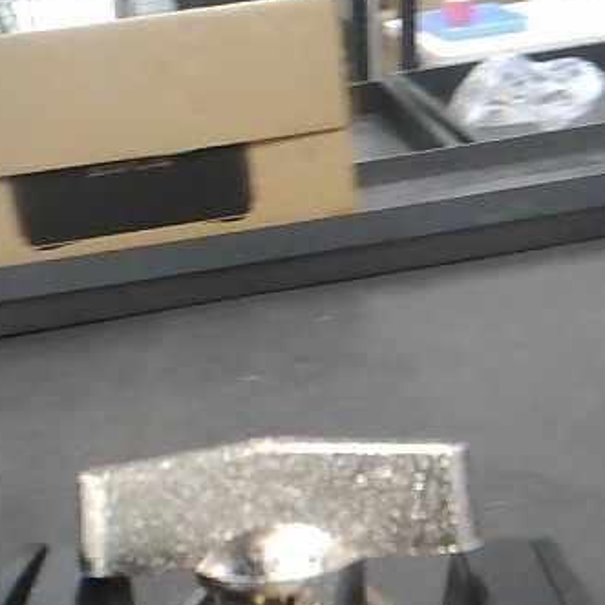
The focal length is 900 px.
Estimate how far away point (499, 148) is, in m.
1.264
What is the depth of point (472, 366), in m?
0.825
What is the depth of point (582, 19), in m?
2.478
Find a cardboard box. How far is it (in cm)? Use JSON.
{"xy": [41, 145], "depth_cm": 90.0}
